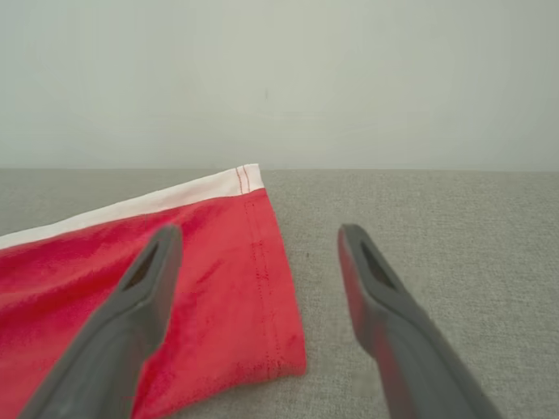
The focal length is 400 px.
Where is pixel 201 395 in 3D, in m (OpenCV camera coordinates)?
(-0.034, 0.082, 0.169)

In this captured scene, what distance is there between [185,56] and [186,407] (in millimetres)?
407

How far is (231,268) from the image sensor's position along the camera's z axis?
0.218 metres

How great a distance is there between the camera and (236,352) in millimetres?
180

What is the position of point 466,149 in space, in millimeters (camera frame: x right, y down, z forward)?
(209, -68, 445)

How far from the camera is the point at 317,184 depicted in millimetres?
330

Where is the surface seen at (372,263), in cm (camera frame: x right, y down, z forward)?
(2.3, 1.3, 9.6)

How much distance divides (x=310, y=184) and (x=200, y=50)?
9.34 inches

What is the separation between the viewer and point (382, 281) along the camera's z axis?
0.091 meters

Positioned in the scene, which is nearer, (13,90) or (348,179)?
(348,179)

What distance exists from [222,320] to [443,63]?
356 millimetres

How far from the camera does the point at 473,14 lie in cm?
38.1

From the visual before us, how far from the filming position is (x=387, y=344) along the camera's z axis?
7.5 centimetres

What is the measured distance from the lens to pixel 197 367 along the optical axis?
175 millimetres

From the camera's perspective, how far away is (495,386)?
0.160 m

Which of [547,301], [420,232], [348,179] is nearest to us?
[547,301]

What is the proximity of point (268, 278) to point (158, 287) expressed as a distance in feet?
0.425

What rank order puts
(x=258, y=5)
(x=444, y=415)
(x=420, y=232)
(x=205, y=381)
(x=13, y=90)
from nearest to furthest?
1. (x=444, y=415)
2. (x=205, y=381)
3. (x=420, y=232)
4. (x=258, y=5)
5. (x=13, y=90)

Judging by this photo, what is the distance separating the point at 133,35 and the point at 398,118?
12.70 inches

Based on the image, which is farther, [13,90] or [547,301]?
[13,90]

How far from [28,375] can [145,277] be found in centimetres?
13.5

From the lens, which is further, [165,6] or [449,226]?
[165,6]

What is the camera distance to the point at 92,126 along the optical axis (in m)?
0.545
